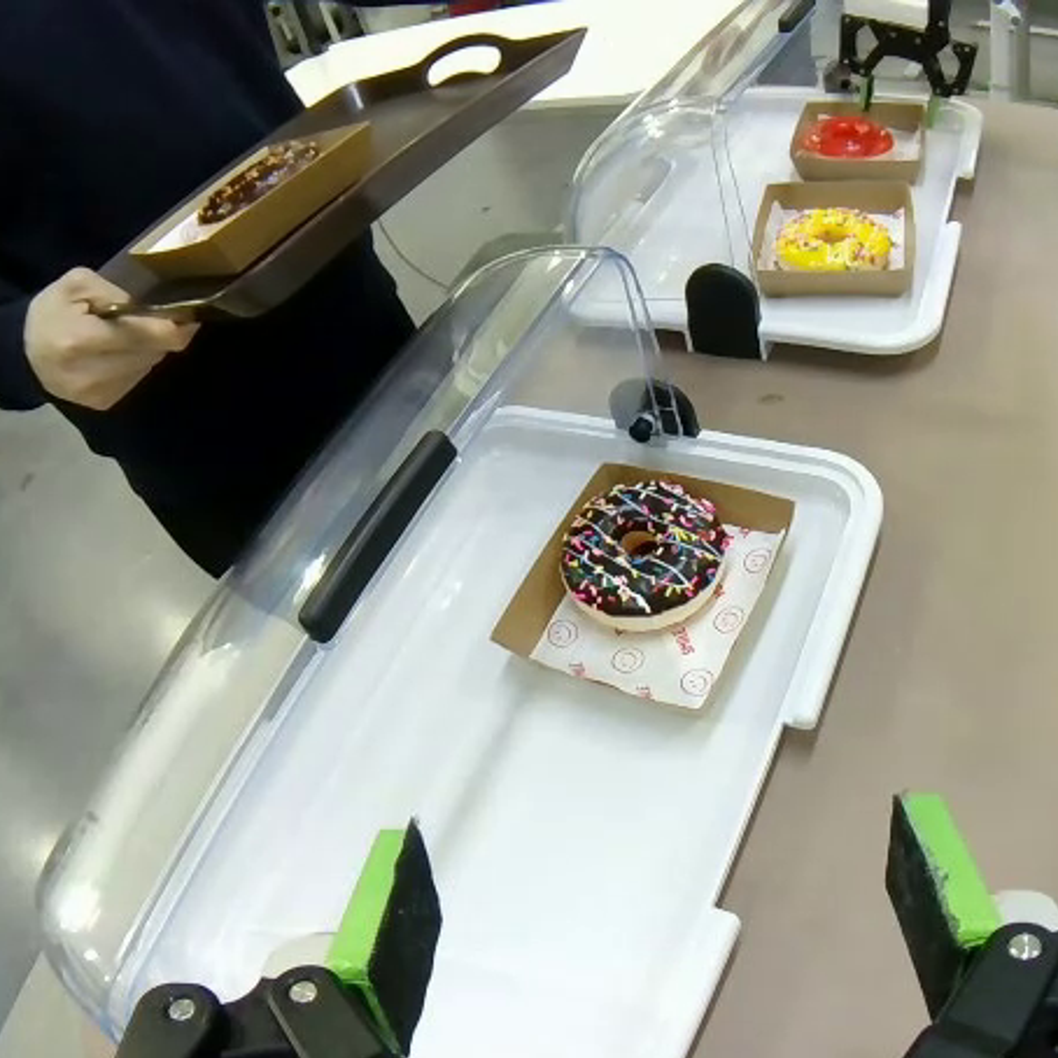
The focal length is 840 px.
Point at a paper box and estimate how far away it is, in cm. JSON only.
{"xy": [669, 665], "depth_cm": 44.4}
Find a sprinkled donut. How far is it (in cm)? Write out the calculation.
Location: (644, 548)
Edge pixels: (562, 555), (721, 555)
Span in the image = 721 - 562 = 159 px
Real span ~ 9.0 cm
Depth = focal length * real span / span in the image = 840 * 9.0 / 159 = 47.5 cm
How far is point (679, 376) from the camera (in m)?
0.615
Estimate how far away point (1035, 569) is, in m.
0.458
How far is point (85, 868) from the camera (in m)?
0.267
